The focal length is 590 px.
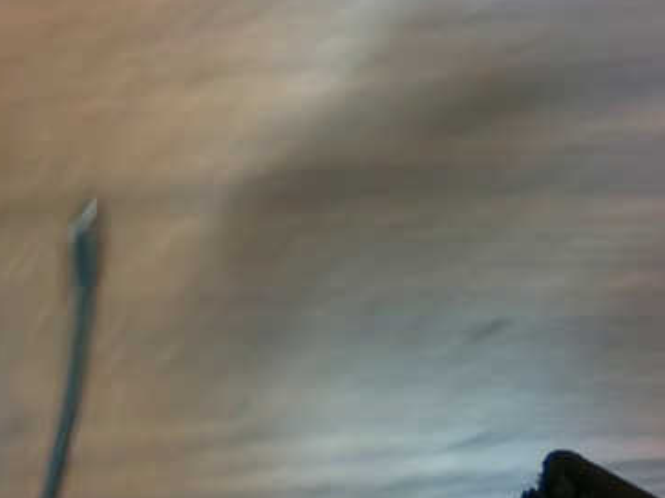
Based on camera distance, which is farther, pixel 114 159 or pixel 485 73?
pixel 114 159

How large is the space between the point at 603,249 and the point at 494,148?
0.04 meters

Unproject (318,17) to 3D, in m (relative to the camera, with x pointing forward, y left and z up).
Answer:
(0.166, 0.004, 0.064)

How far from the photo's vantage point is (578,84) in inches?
6.37

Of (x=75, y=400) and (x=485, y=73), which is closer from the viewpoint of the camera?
(x=485, y=73)

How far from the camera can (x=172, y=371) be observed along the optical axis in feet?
0.68

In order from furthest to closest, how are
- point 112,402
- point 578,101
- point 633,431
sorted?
point 112,402, point 633,431, point 578,101

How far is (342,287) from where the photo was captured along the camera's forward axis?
0.618ft

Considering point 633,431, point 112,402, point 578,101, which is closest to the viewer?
point 578,101

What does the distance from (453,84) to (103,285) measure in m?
0.13

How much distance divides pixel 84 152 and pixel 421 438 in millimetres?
147

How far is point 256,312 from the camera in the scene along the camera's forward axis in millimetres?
196

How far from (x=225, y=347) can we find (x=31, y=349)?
0.267ft

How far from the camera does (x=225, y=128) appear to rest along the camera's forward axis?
0.18 m

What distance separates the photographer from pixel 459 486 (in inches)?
7.98

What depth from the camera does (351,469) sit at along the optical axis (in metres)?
0.21

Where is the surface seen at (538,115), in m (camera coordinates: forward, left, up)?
(0.165, -0.053, 0.035)

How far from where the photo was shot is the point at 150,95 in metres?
0.18

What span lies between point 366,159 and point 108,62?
86 mm

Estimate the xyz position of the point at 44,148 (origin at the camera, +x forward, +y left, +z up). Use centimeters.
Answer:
(19.1, 9.8, 3.4)

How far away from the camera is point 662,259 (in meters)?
0.17

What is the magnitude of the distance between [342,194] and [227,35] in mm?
57

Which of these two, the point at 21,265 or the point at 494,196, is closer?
the point at 494,196
